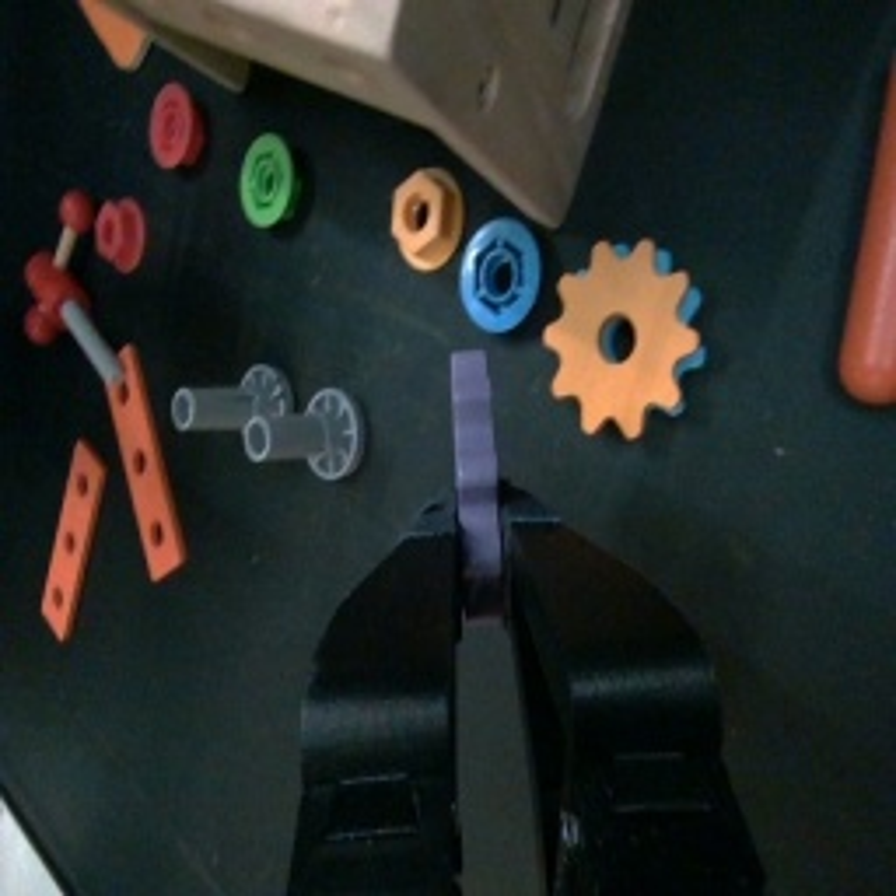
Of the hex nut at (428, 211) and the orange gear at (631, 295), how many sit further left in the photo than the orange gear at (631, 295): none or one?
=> one
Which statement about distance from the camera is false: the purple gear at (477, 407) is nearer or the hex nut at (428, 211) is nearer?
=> the hex nut is nearer
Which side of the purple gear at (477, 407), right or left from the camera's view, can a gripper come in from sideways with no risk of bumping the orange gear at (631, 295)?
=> left
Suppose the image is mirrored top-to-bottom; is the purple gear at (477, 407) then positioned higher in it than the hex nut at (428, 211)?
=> yes
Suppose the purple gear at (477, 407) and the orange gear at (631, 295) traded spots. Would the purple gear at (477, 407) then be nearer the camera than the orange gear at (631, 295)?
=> no
